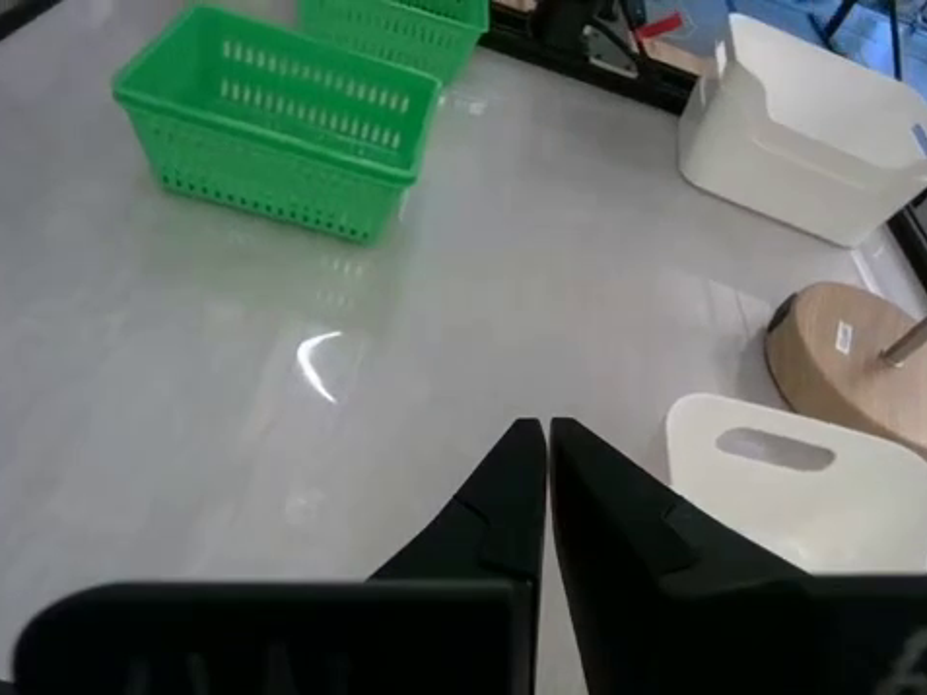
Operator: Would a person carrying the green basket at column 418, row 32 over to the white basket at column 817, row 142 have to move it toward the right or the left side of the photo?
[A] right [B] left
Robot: [A] right
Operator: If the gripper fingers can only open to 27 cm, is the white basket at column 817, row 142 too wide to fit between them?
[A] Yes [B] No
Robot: [B] No
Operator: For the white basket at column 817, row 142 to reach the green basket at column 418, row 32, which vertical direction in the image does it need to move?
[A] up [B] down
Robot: [A] up
